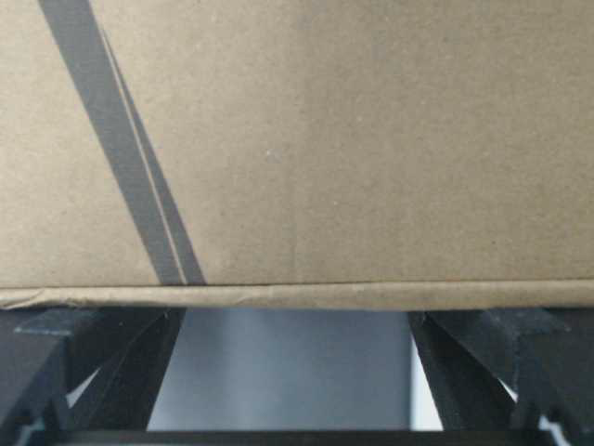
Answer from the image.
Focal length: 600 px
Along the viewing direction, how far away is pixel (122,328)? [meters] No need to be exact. around 0.11 m
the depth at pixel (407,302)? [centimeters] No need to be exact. around 9 cm
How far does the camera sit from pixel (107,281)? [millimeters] around 95 mm
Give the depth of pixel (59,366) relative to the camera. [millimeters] around 83 mm
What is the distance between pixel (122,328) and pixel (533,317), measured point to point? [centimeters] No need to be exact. around 7 cm
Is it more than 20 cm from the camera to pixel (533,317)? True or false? false
